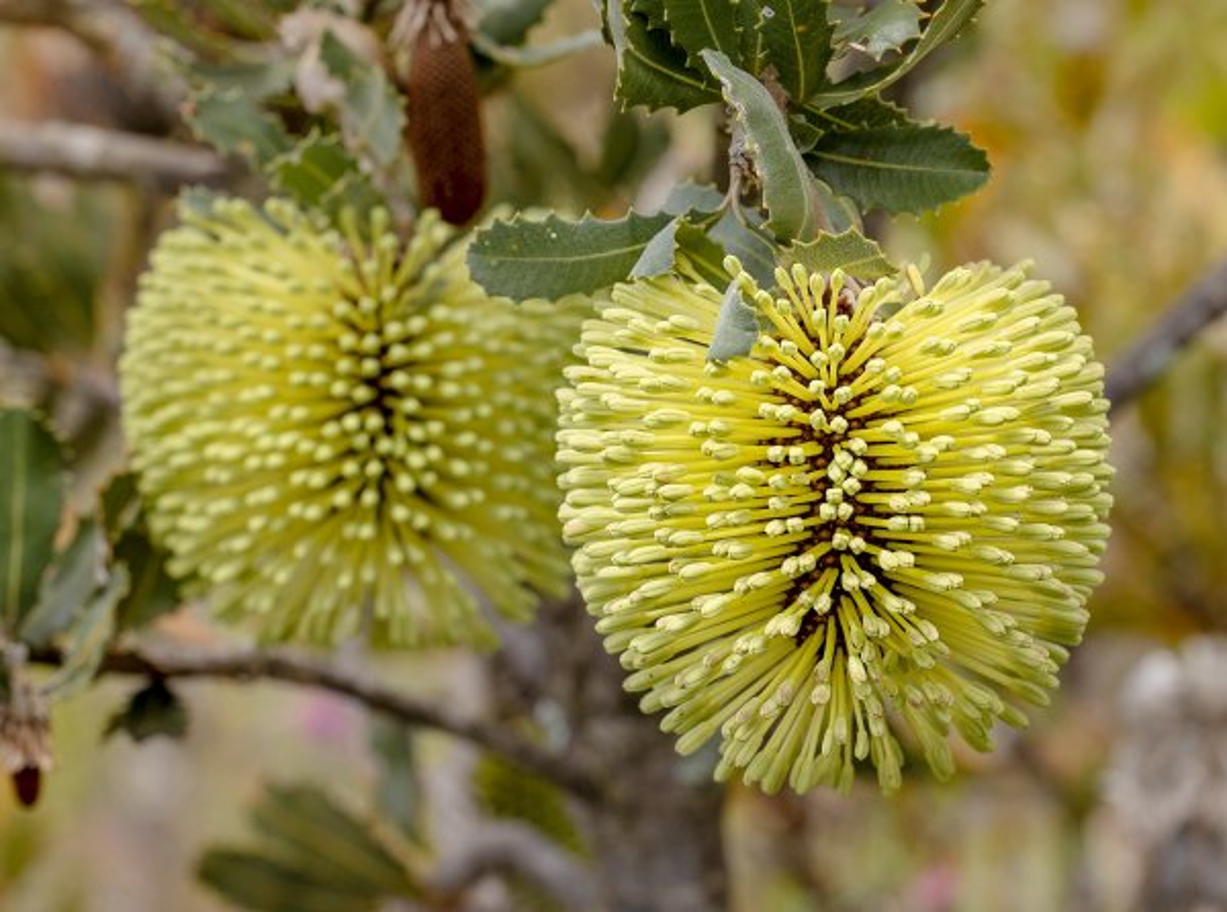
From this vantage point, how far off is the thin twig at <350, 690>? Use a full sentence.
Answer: The camera sees the thin twig at <350, 690> at a depth of 49.6 centimeters.
